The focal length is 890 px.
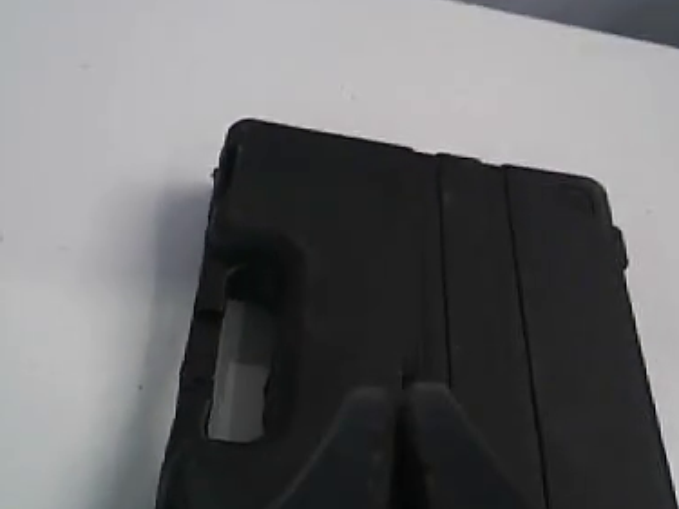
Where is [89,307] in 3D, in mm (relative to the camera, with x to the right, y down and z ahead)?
(-122, 26, 448)

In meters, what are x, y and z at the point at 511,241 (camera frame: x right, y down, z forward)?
(0.088, -0.006, 0.451)

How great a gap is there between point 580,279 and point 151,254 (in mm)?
222

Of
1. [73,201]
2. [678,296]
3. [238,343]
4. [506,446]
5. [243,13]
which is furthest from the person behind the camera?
[243,13]

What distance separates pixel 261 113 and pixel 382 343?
216 mm

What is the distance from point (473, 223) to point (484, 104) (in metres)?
0.178

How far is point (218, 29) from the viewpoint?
0.597m

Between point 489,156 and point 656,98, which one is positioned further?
point 656,98

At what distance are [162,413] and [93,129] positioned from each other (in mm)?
186

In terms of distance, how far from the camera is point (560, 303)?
432 mm

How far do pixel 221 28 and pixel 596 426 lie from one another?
1.190 ft

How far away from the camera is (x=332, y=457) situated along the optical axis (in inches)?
3.76

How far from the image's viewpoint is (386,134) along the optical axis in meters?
0.567

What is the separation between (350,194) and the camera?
1.471ft

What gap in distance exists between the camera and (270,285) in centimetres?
43.5

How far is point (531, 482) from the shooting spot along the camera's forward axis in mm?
368

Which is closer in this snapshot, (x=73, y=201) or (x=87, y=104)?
(x=73, y=201)

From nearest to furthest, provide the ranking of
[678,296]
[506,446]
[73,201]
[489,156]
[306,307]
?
[506,446], [306,307], [73,201], [678,296], [489,156]

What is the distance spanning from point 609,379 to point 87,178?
0.294 metres

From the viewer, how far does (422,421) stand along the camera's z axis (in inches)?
4.09

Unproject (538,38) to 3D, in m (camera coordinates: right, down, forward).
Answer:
(0.151, -0.163, 0.666)

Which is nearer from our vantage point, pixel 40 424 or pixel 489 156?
pixel 40 424

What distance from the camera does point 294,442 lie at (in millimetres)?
357
